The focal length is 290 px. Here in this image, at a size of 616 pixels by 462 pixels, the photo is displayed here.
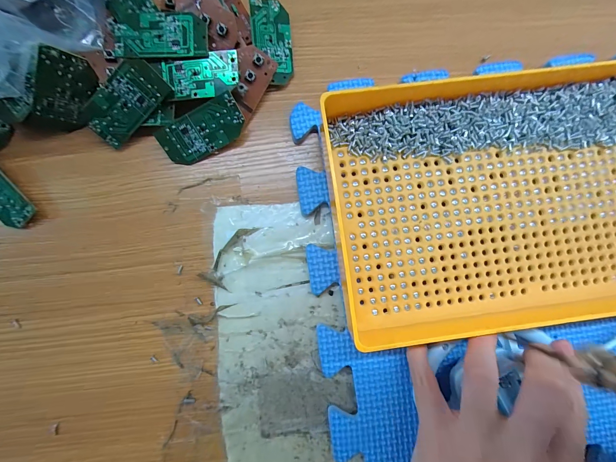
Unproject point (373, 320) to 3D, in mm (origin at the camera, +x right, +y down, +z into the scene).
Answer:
(41, 56, 180)

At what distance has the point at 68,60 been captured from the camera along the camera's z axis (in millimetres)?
171

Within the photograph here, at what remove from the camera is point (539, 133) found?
190mm

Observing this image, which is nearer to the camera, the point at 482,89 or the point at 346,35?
the point at 482,89

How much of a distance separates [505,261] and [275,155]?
17.2 cm

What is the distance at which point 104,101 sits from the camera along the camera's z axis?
0.623ft

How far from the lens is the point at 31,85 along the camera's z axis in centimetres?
17.3

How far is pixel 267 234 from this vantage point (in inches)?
8.06

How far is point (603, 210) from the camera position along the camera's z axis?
193 mm

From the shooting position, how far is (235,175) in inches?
8.29

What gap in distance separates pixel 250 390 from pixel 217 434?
37 millimetres

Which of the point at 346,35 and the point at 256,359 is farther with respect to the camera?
the point at 346,35

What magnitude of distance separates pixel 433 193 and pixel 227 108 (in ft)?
0.493

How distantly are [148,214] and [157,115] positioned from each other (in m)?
0.069

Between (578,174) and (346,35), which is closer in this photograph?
(578,174)

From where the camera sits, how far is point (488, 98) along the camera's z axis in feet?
0.604

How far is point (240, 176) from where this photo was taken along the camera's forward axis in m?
0.211

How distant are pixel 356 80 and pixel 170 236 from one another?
17.4 centimetres

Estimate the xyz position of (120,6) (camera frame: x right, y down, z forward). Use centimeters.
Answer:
(-13.3, -15.9, 20.3)

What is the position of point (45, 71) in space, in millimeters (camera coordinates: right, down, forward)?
(-157, -95, 171)

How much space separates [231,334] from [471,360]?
0.486 feet
